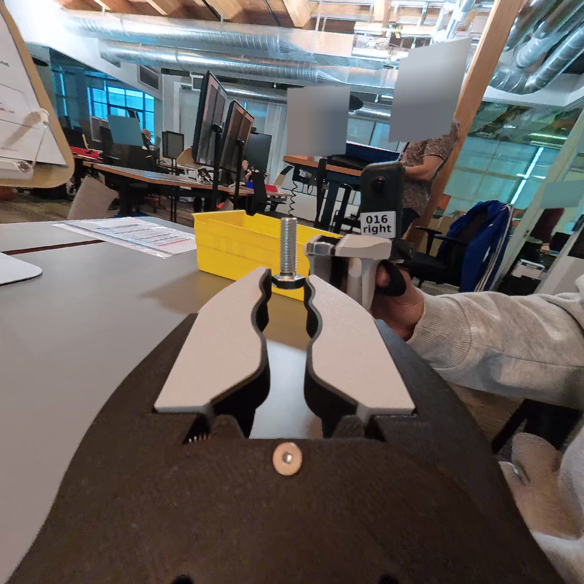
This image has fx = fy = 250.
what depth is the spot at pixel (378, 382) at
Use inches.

Roughly 2.7in from the viewpoint.

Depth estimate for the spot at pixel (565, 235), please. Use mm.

3218mm from the camera.

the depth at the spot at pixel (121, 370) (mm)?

I'd say 224mm.

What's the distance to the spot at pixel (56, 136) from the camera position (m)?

The spot at pixel (56, 136) sits about 0.326m away.

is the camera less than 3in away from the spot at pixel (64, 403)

No

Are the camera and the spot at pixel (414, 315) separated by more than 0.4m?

No

